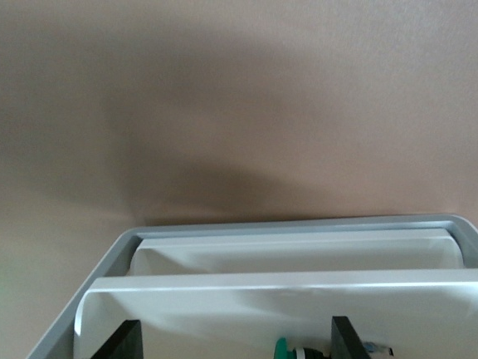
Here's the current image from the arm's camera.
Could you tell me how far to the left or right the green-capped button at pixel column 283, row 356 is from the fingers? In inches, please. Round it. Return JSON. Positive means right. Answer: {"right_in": 1}
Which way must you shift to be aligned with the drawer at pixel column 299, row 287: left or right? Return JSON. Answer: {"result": "right"}
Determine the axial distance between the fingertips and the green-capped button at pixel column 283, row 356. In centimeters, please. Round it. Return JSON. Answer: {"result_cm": 4}
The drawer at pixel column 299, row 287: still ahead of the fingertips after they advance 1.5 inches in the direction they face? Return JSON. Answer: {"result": false}
